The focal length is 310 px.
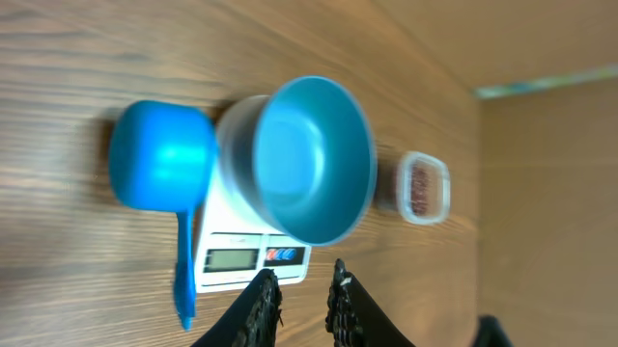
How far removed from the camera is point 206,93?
1.102 ft

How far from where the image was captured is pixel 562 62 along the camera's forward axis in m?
0.732

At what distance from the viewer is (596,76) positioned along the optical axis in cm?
76.9

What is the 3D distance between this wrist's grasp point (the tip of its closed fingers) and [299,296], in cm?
35.2

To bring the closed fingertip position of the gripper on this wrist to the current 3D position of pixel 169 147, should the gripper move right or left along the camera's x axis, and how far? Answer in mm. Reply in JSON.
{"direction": "left", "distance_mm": 98}

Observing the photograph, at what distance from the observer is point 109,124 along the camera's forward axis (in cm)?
27.1

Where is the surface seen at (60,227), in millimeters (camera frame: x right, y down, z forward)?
(-197, 43, 245)

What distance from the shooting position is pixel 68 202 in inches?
9.80

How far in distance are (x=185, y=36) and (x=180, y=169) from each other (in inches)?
6.77

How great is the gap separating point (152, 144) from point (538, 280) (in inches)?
38.76

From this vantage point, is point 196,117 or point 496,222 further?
point 496,222

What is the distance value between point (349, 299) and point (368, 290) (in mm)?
494

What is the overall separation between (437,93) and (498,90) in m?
0.296

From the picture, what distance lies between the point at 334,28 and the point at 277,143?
0.811ft

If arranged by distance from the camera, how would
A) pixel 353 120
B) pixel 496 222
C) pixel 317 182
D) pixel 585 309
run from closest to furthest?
pixel 353 120
pixel 317 182
pixel 585 309
pixel 496 222

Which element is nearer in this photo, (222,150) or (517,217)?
(222,150)

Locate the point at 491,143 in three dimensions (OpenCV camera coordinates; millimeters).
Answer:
(542, -93, 931)

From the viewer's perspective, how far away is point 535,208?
837 mm

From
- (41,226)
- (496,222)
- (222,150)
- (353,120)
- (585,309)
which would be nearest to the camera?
(41,226)

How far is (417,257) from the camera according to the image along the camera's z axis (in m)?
0.654

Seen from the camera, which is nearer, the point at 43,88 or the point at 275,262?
the point at 43,88

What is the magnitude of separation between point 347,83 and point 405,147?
0.204 metres

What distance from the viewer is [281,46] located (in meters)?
0.411

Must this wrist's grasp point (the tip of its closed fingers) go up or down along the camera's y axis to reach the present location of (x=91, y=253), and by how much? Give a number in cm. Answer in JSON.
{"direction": "down", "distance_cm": 3.2}

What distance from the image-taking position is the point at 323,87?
0.324 metres

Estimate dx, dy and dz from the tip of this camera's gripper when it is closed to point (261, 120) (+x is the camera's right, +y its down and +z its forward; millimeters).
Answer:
(-39, -78, 165)

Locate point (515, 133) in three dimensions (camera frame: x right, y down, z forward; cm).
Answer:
(58.5, -11.6, 88.6)
